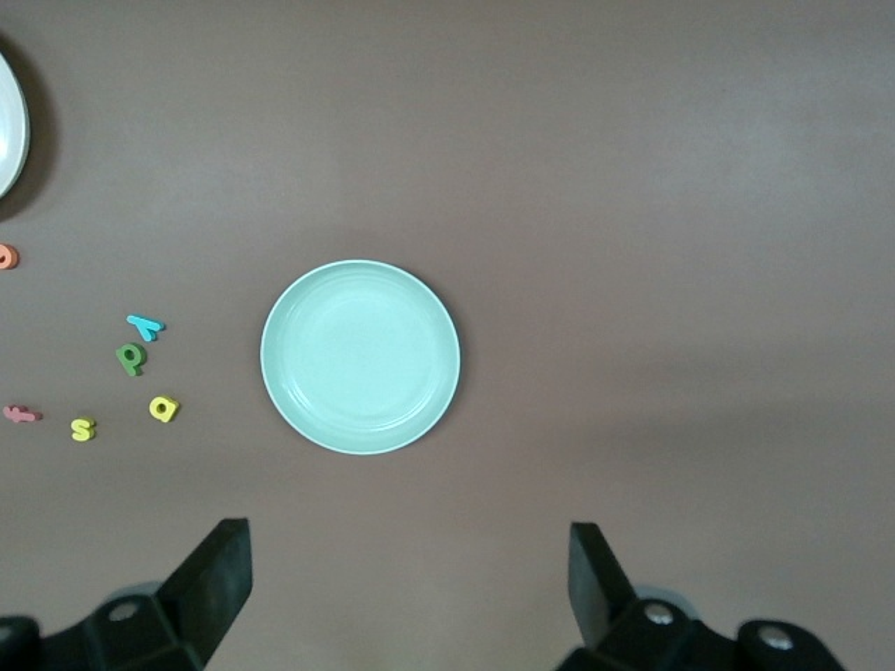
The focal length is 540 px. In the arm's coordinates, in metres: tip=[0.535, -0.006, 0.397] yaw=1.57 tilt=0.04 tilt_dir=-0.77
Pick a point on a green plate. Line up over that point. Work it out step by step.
Green plate: at (360, 357)
Spot straight below the gripper: (446, 342)
Gap right in the picture ≈ -0.090 m
Gap up in the picture ≈ -0.015 m
Picture right, in the arm's axes = (cos(yaw), sin(yaw)) = (cos(1.57), sin(1.57)) = (0.001, 1.000)
Picture up, in the arm's axes = (-sin(yaw), cos(yaw)) = (-1.000, 0.001)
Move = gap right · picture right + gap up · picture up = -0.090 · (0.001, 1.000) + (-0.015) · (-1.000, 0.001) = (0.015, -0.090) m
Target = tip + move = (0.535, -0.006) + (0.015, -0.090) = (0.550, -0.096) m
Length of the move = √(0.015² + (-0.090)²) = 0.091 m
Lined up before moving (within 0.02 m)? 0.091 ≥ 0.02, so no
